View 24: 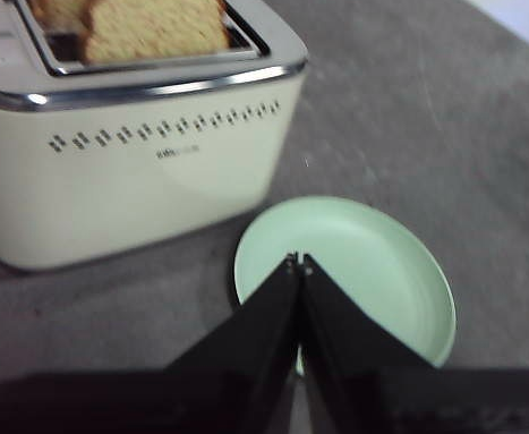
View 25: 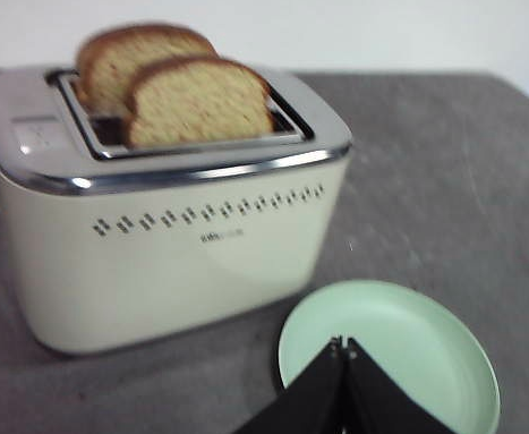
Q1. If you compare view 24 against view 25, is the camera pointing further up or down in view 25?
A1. Up

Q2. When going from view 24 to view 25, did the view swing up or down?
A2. Up

